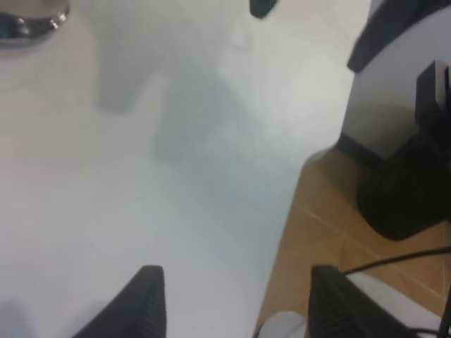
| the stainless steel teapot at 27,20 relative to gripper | 12.0cm left; 5.9cm up; 16.4cm forward |
